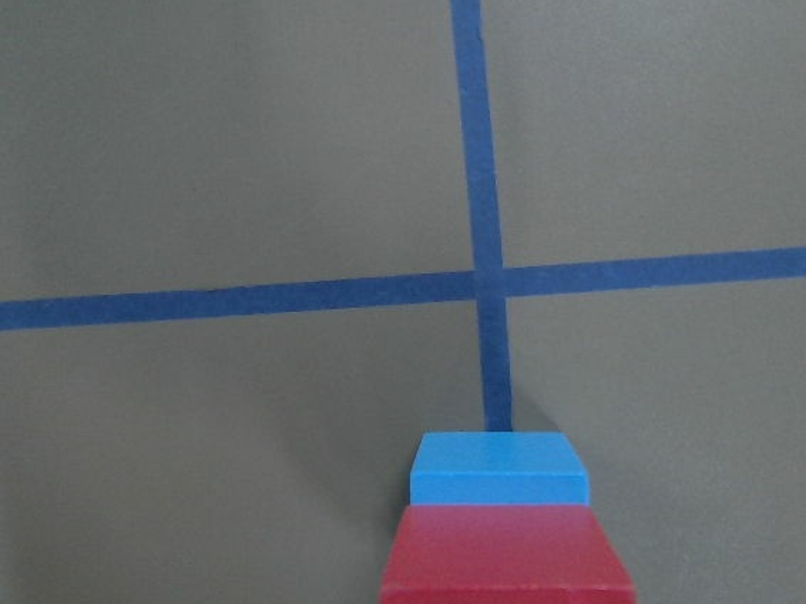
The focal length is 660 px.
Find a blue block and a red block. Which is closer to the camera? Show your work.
Blue block: pixel (460, 467), depth ≈ 18.1 cm
Red block: pixel (470, 569), depth ≈ 14.3 cm
Compare the depths: 14.3 < 18.1
Answer: red block
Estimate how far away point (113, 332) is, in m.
0.227
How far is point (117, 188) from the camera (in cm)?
22.6
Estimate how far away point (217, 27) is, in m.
0.224
